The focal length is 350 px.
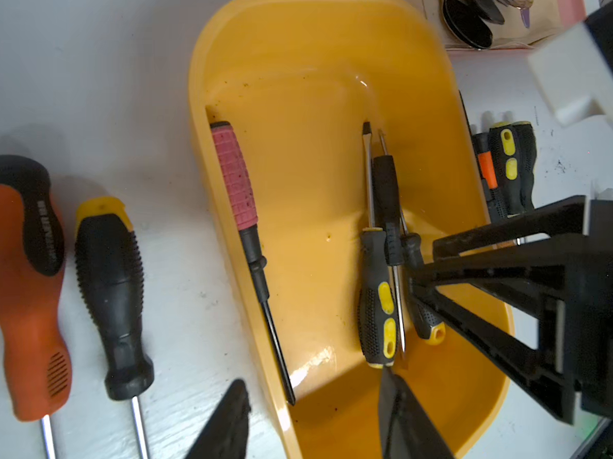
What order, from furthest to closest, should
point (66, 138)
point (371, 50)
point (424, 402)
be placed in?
point (424, 402), point (371, 50), point (66, 138)

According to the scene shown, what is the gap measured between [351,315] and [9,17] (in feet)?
0.79

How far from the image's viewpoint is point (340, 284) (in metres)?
0.24

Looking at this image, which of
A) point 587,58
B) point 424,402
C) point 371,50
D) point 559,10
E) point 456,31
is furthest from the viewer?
point 559,10

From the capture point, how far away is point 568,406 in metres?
0.12

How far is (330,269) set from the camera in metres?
0.23

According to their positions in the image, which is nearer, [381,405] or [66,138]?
[381,405]

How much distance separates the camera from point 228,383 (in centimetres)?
20.6

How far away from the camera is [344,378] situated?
240 mm

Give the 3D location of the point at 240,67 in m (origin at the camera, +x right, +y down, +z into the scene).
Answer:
(-0.038, -0.089, 0.196)

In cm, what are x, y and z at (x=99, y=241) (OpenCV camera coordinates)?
(-9.0, 0.4, 15.5)

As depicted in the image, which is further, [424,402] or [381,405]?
[424,402]

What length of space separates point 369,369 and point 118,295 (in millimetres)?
168

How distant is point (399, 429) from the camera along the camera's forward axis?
3.14 inches

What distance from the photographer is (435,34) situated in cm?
19.7

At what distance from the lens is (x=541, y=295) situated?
130mm

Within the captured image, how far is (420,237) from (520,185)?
0.14 m

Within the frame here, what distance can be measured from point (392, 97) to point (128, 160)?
17.4 centimetres

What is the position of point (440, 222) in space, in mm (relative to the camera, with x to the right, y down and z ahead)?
(94, -6, 240)

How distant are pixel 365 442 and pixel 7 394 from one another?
7.34 inches

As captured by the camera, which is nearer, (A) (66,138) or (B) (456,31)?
(A) (66,138)

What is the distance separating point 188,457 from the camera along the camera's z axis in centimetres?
7.1

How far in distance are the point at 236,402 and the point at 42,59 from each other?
176 millimetres
